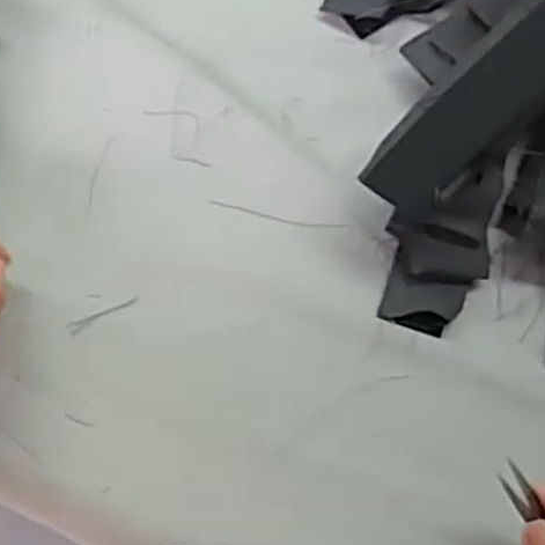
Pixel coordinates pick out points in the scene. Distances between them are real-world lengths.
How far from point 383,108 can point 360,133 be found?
0.022 m

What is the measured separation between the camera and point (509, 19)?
0.479 metres

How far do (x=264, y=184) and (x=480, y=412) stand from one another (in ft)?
0.594

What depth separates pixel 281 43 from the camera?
1.822 ft

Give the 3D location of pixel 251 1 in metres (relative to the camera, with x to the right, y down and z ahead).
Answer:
(-0.014, -0.179, 0.570)

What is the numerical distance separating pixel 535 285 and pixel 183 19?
0.281 m

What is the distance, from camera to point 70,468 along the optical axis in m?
0.446

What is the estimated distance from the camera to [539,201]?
0.468 meters

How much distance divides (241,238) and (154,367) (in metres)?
0.092

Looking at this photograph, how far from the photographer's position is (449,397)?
1.508 feet

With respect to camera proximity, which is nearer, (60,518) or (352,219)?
(60,518)

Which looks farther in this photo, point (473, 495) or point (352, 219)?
point (352, 219)

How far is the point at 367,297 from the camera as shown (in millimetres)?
484

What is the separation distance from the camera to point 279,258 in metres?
0.499

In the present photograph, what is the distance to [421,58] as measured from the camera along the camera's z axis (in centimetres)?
52.4

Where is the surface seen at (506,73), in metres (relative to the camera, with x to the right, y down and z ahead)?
(0.124, -0.106, 0.463)

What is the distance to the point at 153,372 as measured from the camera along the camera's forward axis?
0.473 meters

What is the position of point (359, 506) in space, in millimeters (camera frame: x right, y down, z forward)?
(46, 125, 452)

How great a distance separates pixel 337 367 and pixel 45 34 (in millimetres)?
285

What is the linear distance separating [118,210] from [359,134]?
15.1 centimetres
